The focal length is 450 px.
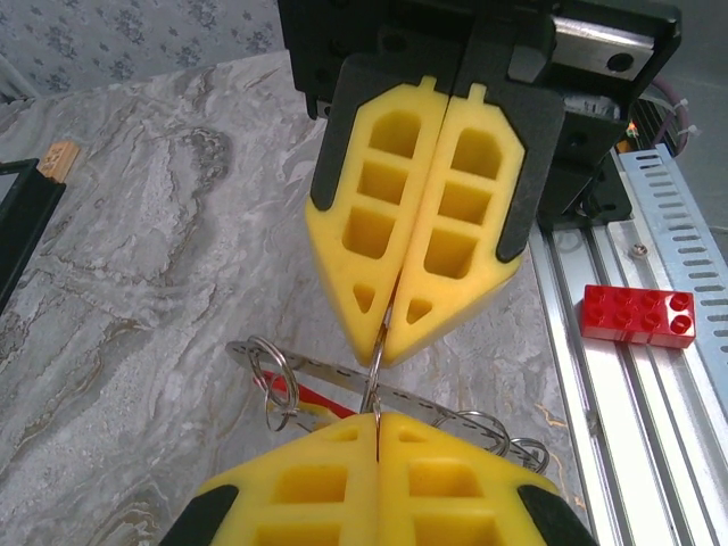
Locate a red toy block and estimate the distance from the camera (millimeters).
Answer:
(637, 315), 289 millimeters

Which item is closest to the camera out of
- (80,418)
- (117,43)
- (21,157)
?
(80,418)

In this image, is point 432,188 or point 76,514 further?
point 76,514

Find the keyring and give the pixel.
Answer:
[375,366]

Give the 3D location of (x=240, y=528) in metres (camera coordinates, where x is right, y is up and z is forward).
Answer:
(-0.016, -0.032, 0.056)

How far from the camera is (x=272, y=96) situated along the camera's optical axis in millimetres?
532

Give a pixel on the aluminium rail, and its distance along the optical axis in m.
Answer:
(620, 387), 0.287 m

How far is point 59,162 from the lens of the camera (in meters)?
0.53

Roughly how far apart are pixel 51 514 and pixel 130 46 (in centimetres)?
63.9

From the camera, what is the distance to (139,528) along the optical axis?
0.30m

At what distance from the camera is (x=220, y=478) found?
0.220ft

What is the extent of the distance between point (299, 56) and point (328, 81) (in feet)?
0.04

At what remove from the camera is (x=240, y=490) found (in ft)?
0.21

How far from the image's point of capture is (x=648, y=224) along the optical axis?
1.131ft

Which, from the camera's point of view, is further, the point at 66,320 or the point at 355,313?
the point at 66,320

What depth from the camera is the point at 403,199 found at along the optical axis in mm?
100

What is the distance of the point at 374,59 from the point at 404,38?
0.01 metres

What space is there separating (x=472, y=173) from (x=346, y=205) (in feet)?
0.11

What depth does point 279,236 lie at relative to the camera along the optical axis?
16.26 inches

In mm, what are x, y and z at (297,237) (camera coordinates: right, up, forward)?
(-66, 33, 408)
